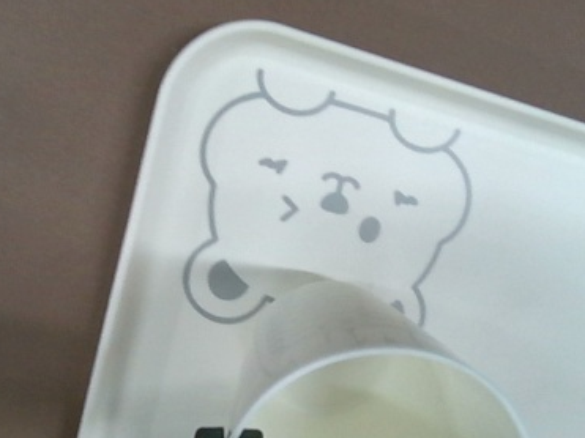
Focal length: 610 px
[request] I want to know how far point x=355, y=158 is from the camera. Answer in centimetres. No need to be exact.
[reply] 22 cm
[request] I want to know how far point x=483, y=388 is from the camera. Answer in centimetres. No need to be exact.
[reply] 15 cm
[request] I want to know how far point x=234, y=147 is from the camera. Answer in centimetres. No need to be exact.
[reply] 21 cm
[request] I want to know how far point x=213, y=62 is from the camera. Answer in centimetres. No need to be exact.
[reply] 21 cm
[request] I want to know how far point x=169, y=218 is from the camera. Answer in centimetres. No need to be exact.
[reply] 21 cm
